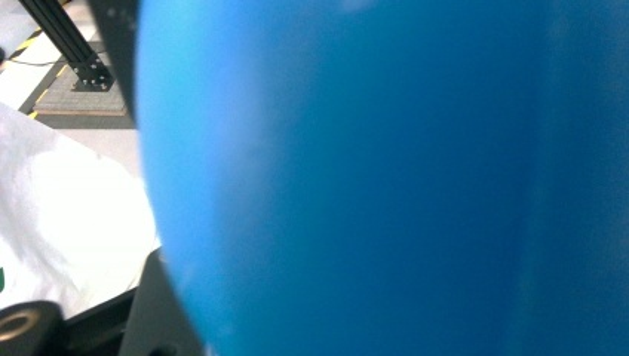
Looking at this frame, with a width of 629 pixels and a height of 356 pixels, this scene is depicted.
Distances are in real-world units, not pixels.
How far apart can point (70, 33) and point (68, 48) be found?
0.060m

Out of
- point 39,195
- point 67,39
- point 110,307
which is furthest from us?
point 67,39

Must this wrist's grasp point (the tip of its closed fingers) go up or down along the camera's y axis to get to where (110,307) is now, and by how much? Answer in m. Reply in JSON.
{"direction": "down", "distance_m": 0.021}

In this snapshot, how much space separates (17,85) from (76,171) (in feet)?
4.906

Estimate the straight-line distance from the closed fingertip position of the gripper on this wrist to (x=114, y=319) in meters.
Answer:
0.072

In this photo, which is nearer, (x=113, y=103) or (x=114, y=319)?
(x=114, y=319)

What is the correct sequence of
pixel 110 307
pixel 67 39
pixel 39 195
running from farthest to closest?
pixel 67 39
pixel 39 195
pixel 110 307

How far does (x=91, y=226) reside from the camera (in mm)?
336

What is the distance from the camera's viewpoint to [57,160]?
357 millimetres

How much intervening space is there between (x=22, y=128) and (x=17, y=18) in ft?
6.496

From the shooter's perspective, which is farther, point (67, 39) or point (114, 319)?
point (67, 39)

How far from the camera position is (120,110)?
1.380 metres

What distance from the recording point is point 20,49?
1531 mm

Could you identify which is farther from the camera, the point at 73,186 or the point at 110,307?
the point at 73,186

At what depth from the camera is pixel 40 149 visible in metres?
0.353

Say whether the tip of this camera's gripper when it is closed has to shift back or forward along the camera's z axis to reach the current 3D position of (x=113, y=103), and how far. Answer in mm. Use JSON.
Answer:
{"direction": "forward", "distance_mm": 1294}

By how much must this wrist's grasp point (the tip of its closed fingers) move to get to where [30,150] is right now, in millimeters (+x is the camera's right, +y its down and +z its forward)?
(-314, -36, 232)

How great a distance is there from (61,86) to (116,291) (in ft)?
5.033

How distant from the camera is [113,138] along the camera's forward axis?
4.234 feet

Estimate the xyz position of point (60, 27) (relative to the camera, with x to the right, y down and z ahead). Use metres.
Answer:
(-1.018, -0.602, 1.283)

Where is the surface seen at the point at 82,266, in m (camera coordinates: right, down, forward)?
(-0.230, 0.088, 0.317)

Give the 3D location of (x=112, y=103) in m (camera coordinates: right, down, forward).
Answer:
(-0.887, -0.327, 1.406)

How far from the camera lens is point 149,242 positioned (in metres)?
0.370

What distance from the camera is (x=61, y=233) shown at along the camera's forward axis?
1.032 ft

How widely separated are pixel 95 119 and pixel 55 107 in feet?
0.639

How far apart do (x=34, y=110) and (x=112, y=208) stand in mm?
1383

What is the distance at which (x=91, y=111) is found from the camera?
4.497ft
